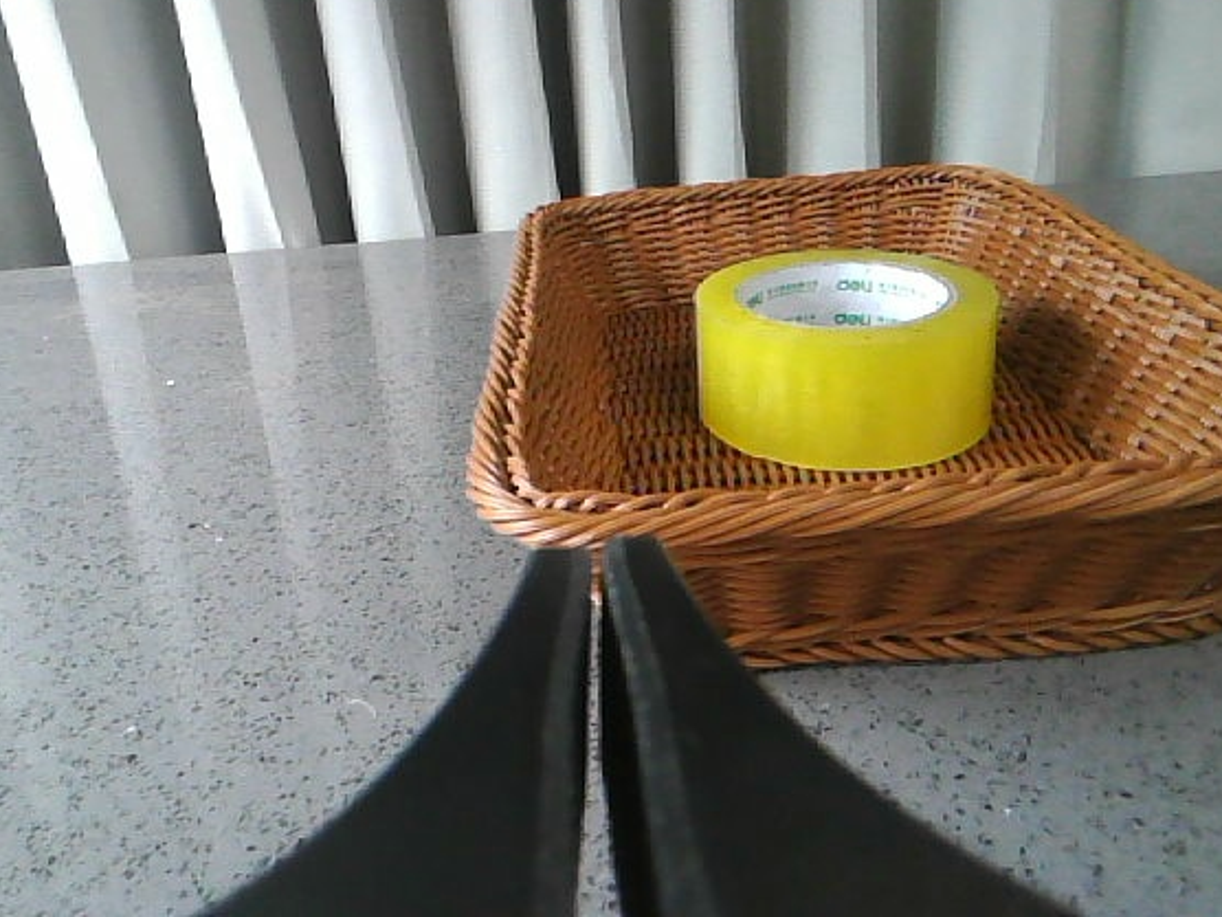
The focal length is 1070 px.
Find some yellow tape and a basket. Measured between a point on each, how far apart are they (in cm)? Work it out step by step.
Yellow tape: pixel (842, 357), depth ≈ 36.2 cm
Basket: pixel (1146, 465), depth ≈ 26.5 cm
Gap across the image ≈ 5.9 cm
Depth gap = 36.2 − 26.5 = 9.7 cm
Straight-line distance = √(gap across the image² + depth gap²) = √(5.9² + 9.7²) = 11.4 cm
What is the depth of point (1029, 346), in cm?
45.0
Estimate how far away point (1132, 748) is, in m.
0.27
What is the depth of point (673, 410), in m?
0.45
